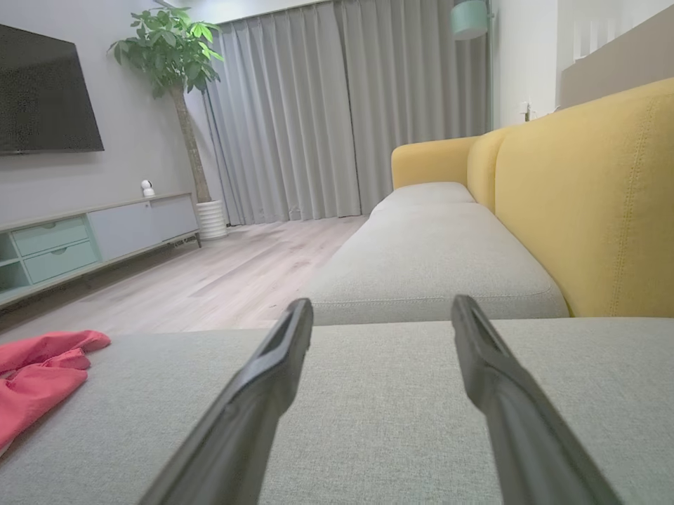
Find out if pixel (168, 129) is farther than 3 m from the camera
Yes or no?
yes
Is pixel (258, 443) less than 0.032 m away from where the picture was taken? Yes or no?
no
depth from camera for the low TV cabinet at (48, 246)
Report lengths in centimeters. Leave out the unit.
208.7
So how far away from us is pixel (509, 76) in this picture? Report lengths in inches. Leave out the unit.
99.8
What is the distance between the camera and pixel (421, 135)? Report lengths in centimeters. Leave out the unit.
370.0
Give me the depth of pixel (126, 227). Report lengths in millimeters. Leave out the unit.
2587
